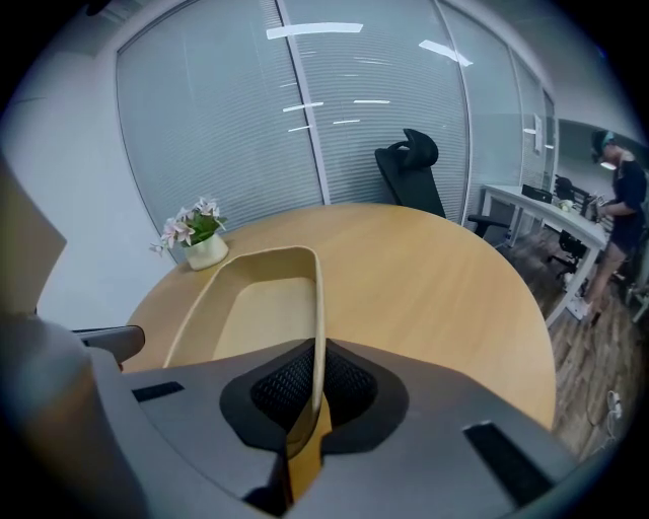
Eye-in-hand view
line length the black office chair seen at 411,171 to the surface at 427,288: 63.1 cm
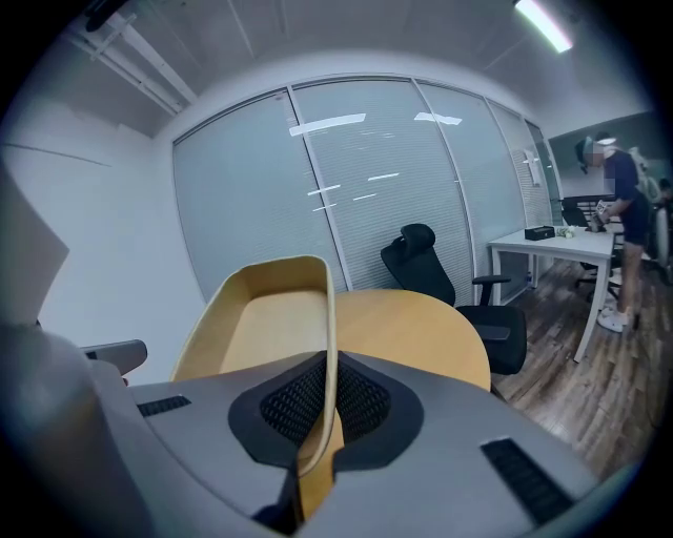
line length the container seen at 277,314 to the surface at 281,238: 89.6 cm
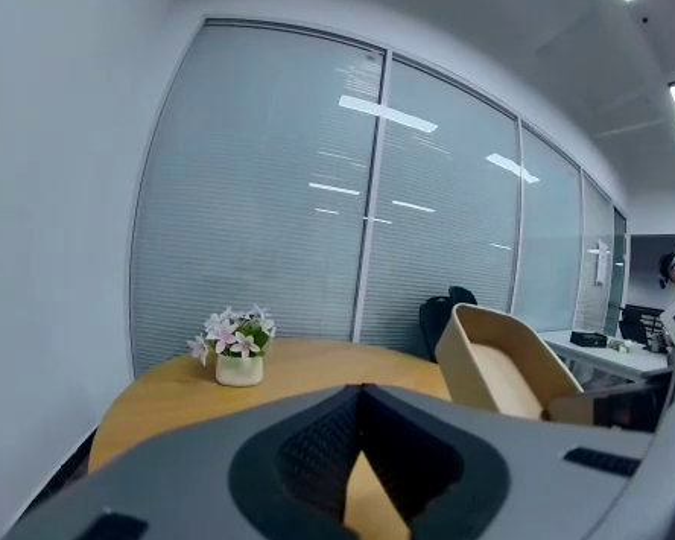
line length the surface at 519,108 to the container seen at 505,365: 206.4 cm
